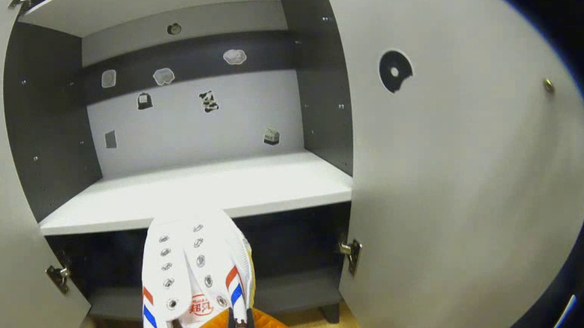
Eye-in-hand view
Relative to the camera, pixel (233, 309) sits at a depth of 11.0 centimetres.
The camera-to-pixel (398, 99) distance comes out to 18.9 centimetres.
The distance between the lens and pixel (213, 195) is 30.9 centimetres.
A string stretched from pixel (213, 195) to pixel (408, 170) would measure 24.1 centimetres.
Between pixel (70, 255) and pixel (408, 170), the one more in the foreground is pixel (408, 170).
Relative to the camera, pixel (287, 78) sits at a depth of 50.6 centimetres.
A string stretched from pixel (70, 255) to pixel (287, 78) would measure 59.0 centimetres.
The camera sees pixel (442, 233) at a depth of 15.5 centimetres.
